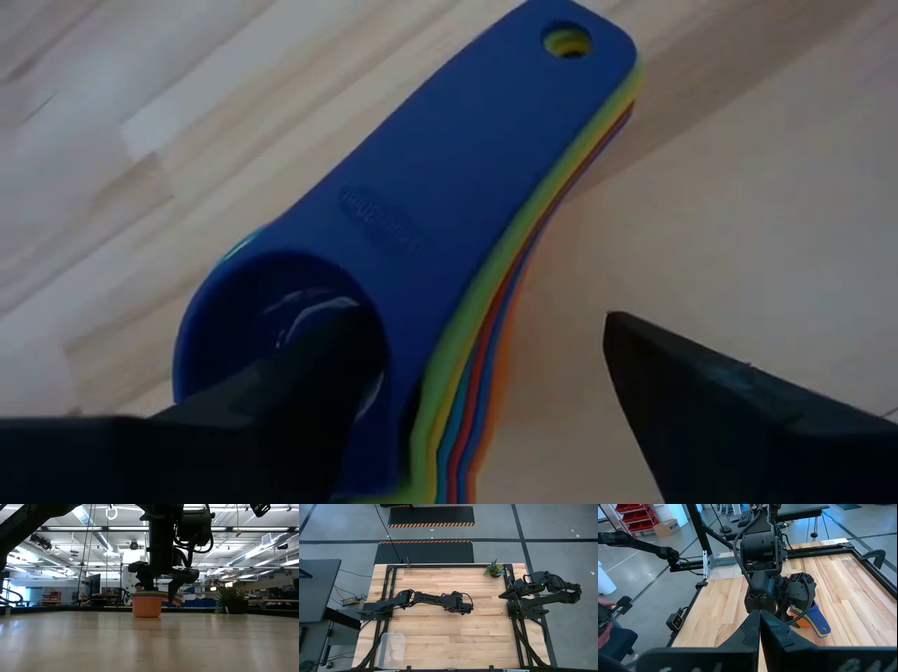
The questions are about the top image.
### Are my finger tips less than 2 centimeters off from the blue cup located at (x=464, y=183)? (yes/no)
No.

